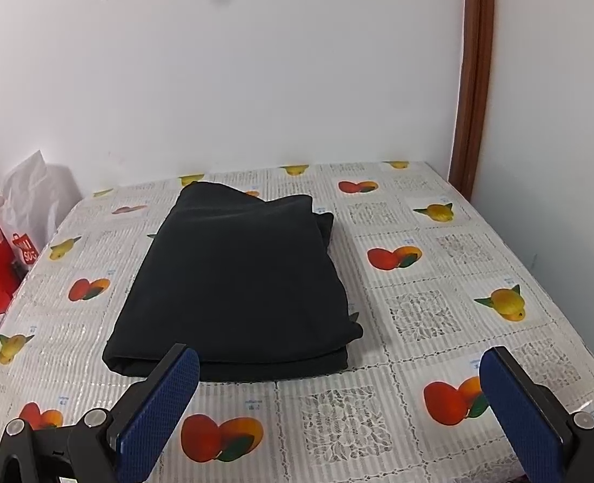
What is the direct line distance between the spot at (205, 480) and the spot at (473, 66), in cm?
around 86.6 cm
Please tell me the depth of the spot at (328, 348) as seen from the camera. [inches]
around 12.1 in
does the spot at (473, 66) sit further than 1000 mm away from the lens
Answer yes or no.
no
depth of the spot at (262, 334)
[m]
around 0.320 m
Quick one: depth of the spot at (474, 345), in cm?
around 33.1 cm
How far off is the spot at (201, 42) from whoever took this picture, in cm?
around 59.7 cm
